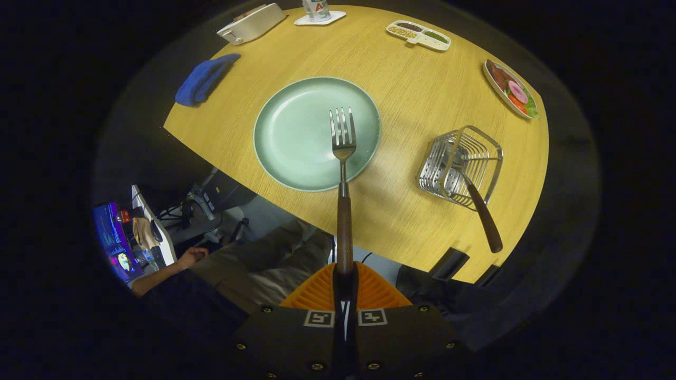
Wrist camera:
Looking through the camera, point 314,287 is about 9.7 cm away.
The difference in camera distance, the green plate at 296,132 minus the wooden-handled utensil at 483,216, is 13.0 cm.
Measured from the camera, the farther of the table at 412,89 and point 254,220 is point 254,220.
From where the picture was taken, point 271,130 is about 27.1 cm away.
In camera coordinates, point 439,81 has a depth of 22.8 cm.
